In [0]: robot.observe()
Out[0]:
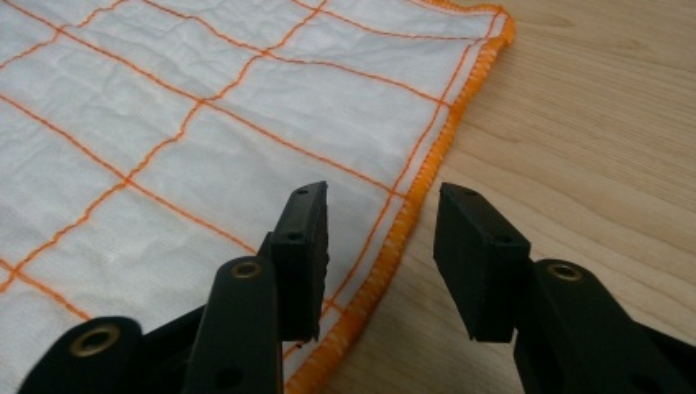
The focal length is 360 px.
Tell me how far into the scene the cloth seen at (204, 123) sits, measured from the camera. 0.148 m
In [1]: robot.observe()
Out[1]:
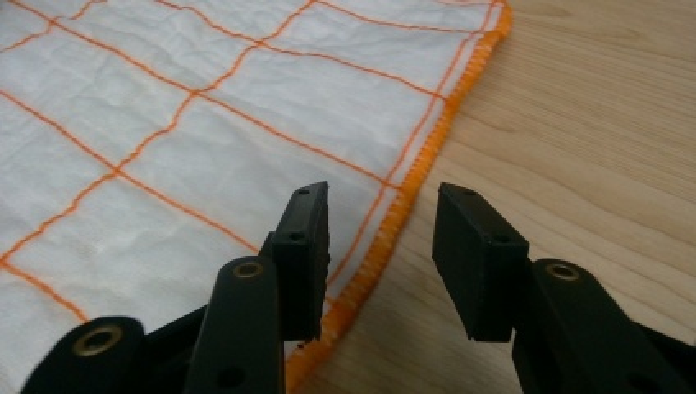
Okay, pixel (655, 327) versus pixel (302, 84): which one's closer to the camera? pixel (655, 327)
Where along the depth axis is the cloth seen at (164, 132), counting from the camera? 0.142 m
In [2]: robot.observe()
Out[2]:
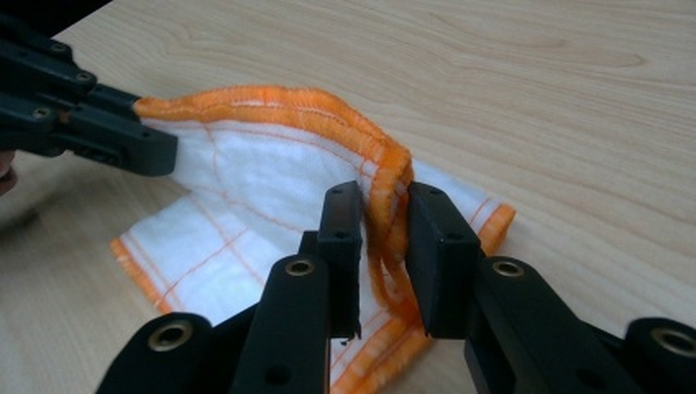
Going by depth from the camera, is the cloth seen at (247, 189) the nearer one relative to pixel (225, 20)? yep
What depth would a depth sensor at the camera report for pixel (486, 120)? 0.197 m
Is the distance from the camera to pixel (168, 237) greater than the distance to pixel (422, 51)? nope
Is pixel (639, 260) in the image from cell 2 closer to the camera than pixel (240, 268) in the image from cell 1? nope
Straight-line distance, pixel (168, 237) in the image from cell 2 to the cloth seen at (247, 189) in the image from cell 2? 0.059 m
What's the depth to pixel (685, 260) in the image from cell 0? 0.123 m
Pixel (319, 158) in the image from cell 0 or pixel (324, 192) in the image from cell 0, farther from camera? pixel (319, 158) in the image from cell 0
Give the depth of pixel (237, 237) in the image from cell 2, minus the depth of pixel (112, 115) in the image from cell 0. 0.025 m
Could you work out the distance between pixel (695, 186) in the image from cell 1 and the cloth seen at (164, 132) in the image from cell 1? 0.205 m
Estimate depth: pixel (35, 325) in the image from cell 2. 0.180 m
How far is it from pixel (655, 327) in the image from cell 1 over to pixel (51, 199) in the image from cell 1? 0.203 m
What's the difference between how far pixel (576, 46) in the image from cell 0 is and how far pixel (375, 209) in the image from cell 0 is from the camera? 0.050 m
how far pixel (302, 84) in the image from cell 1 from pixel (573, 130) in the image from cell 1 0.115 m
